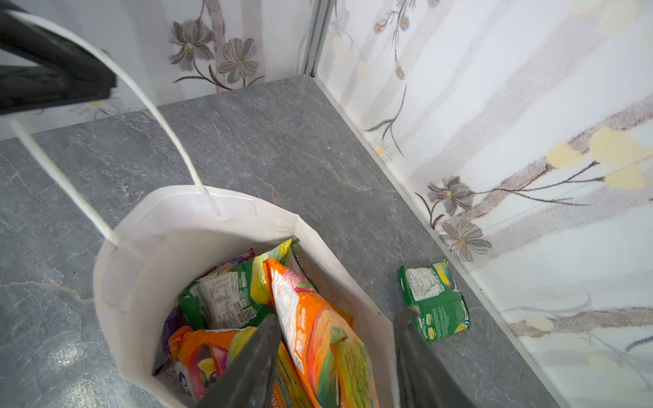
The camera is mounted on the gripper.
(1) Is the green packet at (433, 301) less than 7 inches out from the lens? Answer yes or no.
Solution: No
(2) the spot at pixel (357, 201) or the topmost orange packet at (318, 329) nearer to camera
Solution: The topmost orange packet at (318, 329)
(3) What's the depth to the spot at pixel (363, 69)? Round it. Don't use digits.
Solution: Twenty-two inches
(4) Am I right that the spot at pixel (231, 267) is closer to the camera than the spot at pixel (563, 151), or not? Answer yes or no.
Solution: Yes
(5) What's the spatial distance between the topmost orange packet at (318, 329) and the green packet at (433, 301)? Round it. Don't use digits.
Solution: Fourteen inches
(6) the depth at the spot at pixel (263, 67)? Round it. Don't use digits.
Solution: Twenty-four inches
(7) Camera-wise, the spot at pixel (524, 251) or the spot at pixel (576, 93), which is closer?
Solution: The spot at pixel (576, 93)
